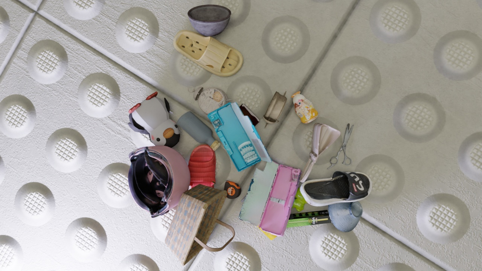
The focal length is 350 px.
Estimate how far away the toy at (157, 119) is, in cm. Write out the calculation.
Edges: (141, 101), (172, 147)
True span ≈ 19.1 cm
Span in the image = √((172 − 141)² + (147 − 101)²) = 55 px
Depth = focal length × true span ÷ span in the image = 350 × 19.1 ÷ 55 = 121.5 cm
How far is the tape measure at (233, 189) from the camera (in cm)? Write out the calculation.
Edges: (232, 181), (232, 199)
True span ≈ 6.2 cm
Span in the image = 199 − 181 = 18 px
Depth = focal length × true span ÷ span in the image = 350 × 6.2 ÷ 18 = 120.6 cm
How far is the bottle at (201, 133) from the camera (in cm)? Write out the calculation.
Edges: (181, 115), (218, 147)
True span ≈ 16.9 cm
Span in the image = √((218 − 181)² + (147 − 115)²) = 49 px
Depth = focal length × true span ÷ span in the image = 350 × 16.9 ÷ 49 = 120.7 cm
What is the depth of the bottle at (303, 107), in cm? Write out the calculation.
Edges: (294, 93), (312, 121)
True span ≈ 11.1 cm
Span in the image = √((312 − 294)² + (121 − 93)²) = 33 px
Depth = focal length × true span ÷ span in the image = 350 × 11.1 ÷ 33 = 117.7 cm
